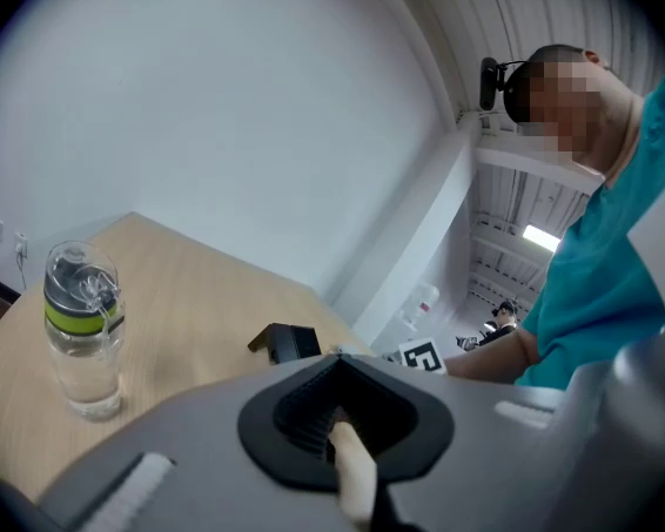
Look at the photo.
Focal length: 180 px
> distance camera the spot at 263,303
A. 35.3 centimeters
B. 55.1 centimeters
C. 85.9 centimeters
B
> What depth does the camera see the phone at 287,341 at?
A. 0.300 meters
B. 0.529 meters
A
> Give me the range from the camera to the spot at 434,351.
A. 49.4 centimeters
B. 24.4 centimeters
B
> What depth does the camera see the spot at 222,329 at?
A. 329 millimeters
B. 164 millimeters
A
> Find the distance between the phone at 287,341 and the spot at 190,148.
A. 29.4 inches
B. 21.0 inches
A
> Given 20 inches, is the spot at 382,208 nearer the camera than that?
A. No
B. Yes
A
